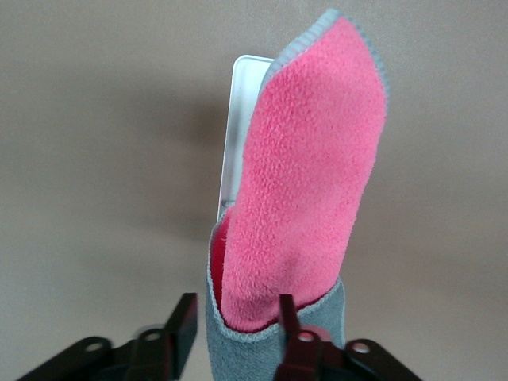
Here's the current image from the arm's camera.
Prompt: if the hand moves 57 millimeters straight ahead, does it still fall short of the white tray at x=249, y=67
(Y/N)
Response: Y

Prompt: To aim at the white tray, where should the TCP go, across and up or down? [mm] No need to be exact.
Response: 5 millimeters right, then 152 millimeters up

